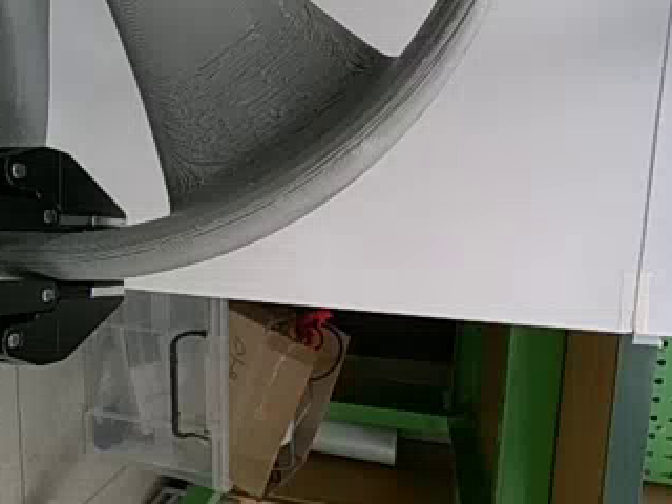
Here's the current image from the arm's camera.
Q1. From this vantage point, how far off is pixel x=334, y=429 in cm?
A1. 120.0 centimeters

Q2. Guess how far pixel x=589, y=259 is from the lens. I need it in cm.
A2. 38.9 centimeters

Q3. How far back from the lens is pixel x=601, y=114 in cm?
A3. 37.7 centimeters

